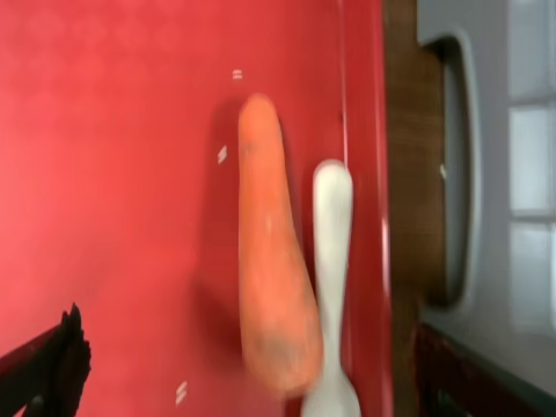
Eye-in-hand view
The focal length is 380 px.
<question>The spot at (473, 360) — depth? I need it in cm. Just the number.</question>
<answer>7.5</answer>
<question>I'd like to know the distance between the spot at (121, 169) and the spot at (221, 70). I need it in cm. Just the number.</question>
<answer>6.8</answer>
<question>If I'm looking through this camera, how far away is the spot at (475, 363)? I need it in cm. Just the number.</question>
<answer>7.4</answer>
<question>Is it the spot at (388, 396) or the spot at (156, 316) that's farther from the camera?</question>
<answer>spot at (388, 396)</answer>
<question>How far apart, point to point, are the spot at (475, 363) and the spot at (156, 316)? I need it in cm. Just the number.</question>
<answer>13.2</answer>
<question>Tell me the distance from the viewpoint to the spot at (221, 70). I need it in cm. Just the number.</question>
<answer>18.0</answer>
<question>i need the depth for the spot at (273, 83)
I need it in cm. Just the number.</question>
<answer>19.0</answer>
